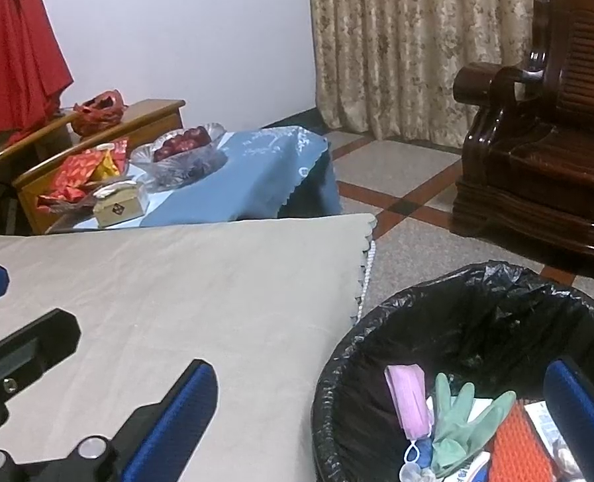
Operator: Now find how far the blue-clothed low table at pixel column 263, row 164 is from the black bag at pixel column 488, row 315. In mm, please.
Robot: about 707 millimetres
Operator: distance from the dark wooden armchair at pixel column 585, row 137 to the pink face mask at pixel column 407, row 399 in mm?
Robot: about 1428 millimetres
Operator: From this vantage point, how far off is the dark wooden armchair at pixel column 585, row 137 in mm?
Robot: about 1259 millimetres
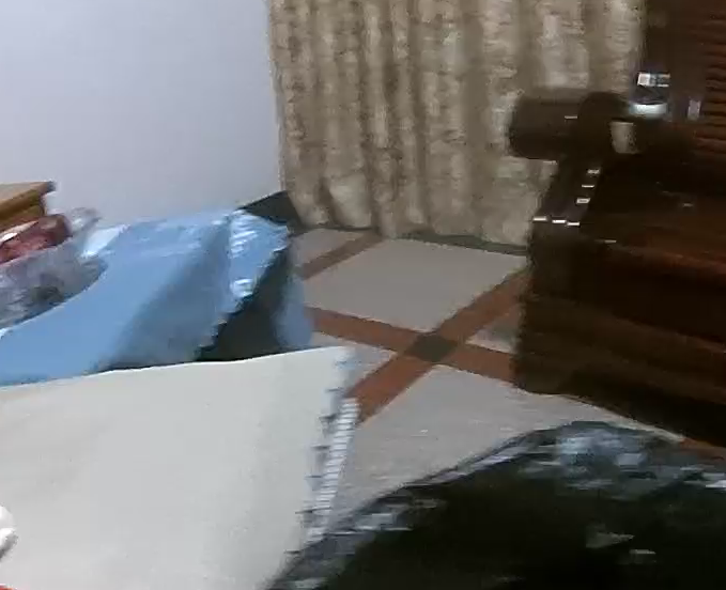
Operator: Now find how far the beige table at pixel column 119, row 456 is from the surface at column 647, row 446. In mm, please.
Robot: about 375 millimetres
Operator: distance from the surface at column 697, row 237 to the surface at column 675, row 175 in mm?
Robot: about 428 millimetres
Operator: From this vantage point, how far off is the beige table at pixel column 119, row 456 in mm?
Robot: about 471 millimetres
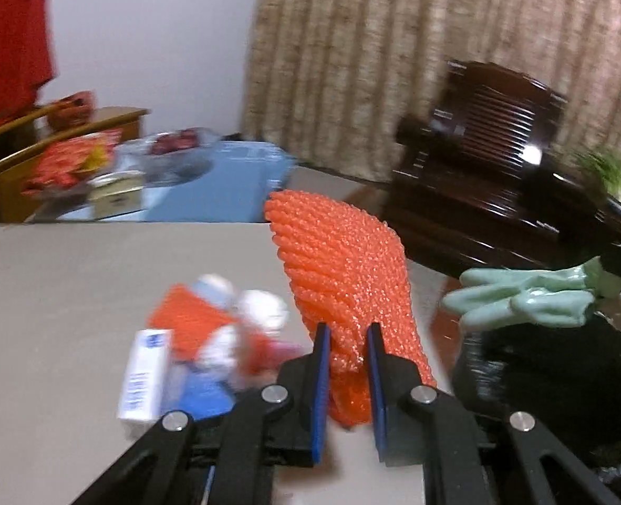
Operator: Now find how far the white box at pixel column 144, row 376 is from the black bin at pixel column 582, row 384. In mm, please.
Robot: about 600 millimetres
Operator: distance from the surface at column 133, row 160 to the surface at column 234, row 80 in mm?
Robot: about 1952 millimetres
Operator: From this vantage point, how far off is the black bin at pixel column 582, row 384 in mm?
Robot: about 350 millimetres
